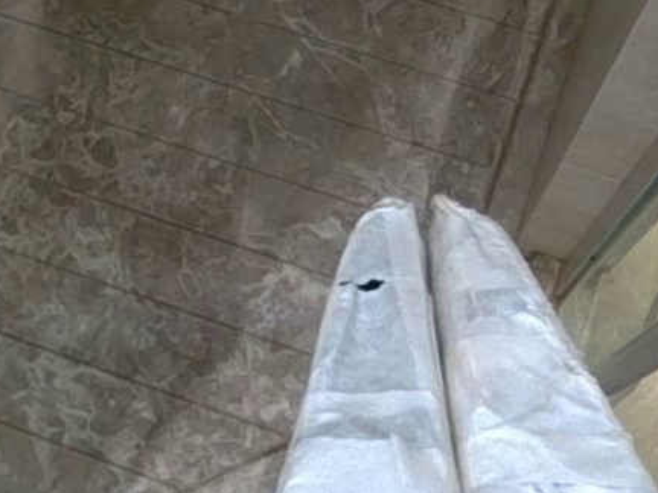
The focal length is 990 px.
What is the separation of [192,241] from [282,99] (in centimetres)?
16.8

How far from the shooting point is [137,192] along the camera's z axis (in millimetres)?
937

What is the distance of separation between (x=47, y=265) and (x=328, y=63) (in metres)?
0.334

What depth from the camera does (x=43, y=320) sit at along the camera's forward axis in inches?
35.23

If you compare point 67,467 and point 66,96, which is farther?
point 66,96

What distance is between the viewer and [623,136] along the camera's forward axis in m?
0.622

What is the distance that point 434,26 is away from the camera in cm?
99.5

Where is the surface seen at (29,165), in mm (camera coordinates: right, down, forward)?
(-286, -77, 946)

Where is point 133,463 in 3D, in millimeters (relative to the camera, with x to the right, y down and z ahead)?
(-170, 190, 853)

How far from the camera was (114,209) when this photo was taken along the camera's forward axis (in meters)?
0.931

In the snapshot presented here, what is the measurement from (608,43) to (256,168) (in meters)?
0.418

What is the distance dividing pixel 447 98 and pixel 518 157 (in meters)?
0.092

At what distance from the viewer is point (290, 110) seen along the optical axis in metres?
0.966

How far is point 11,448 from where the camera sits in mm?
857

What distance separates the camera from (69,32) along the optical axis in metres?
0.994
